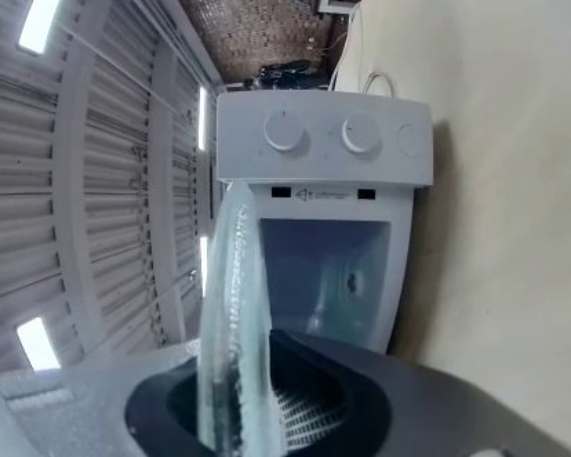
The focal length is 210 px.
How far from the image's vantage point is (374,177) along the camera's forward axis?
20.2cm

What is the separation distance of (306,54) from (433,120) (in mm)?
4332

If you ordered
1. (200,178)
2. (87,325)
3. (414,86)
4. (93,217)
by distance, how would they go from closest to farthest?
(414,86)
(87,325)
(93,217)
(200,178)

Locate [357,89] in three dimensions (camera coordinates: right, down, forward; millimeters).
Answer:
(182, -338, 447)

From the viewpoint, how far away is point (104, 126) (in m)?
1.656

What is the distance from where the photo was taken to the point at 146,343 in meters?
2.406

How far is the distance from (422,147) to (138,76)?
3.437 m

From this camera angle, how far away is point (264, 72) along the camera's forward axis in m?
2.860

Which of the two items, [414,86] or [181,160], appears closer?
[414,86]

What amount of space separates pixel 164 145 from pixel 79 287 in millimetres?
2107

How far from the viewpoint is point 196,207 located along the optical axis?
4340 millimetres

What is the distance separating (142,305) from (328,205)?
3196 millimetres

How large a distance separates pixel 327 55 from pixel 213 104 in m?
2.661

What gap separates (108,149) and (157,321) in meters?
2.572

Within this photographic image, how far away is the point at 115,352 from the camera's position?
1764 mm

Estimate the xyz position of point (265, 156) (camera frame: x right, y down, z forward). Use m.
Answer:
(-0.019, -0.069, 0.194)

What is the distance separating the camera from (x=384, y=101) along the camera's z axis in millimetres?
185

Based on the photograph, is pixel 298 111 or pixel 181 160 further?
pixel 181 160

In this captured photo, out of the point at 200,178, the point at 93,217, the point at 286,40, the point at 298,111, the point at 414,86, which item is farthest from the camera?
the point at 200,178

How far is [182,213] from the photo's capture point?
371.6cm

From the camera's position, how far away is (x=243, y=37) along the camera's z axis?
8.967ft

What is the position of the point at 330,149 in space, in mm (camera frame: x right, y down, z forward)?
(44, -76, 194)
